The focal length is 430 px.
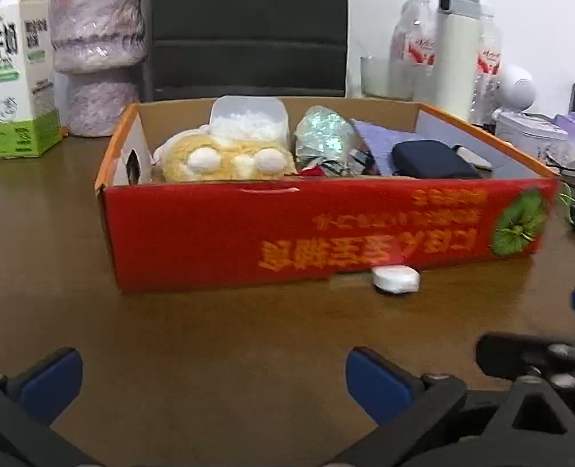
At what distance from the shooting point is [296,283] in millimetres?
272

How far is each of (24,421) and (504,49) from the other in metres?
0.840

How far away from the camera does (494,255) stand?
30.5 cm

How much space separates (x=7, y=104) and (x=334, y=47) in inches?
16.58

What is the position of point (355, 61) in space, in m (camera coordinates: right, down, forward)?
(0.117, -0.275, 0.650)

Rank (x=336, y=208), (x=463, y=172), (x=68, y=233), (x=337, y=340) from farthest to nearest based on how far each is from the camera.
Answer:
(x=463, y=172)
(x=68, y=233)
(x=336, y=208)
(x=337, y=340)

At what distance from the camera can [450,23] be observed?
50.4 cm

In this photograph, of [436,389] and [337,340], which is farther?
[337,340]

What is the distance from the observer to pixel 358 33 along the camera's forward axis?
24.78 inches

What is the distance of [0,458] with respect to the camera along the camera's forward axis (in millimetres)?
50

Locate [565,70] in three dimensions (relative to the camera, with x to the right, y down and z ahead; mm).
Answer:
(582, -328, 696)

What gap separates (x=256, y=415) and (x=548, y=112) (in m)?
0.853

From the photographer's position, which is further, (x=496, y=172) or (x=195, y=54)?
(x=195, y=54)

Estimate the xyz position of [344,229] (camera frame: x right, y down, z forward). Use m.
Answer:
(0.034, -0.002, 0.257)

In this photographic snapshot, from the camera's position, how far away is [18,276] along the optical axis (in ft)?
0.827

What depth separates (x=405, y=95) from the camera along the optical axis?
611mm

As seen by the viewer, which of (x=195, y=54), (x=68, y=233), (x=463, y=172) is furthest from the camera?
(x=195, y=54)

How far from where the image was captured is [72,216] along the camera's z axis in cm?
33.0

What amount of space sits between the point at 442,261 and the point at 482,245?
3.6cm

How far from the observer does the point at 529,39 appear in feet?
2.164

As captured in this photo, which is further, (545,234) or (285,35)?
(285,35)

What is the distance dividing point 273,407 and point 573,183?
50.2 centimetres

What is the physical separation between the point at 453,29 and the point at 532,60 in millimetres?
310
